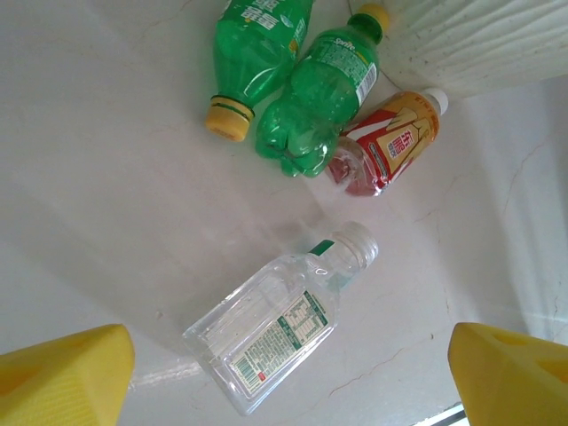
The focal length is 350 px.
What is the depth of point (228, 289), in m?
0.28
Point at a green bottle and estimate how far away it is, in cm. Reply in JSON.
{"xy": [261, 33], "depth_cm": 22.9}
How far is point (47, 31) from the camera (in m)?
0.22
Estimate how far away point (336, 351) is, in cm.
32.5
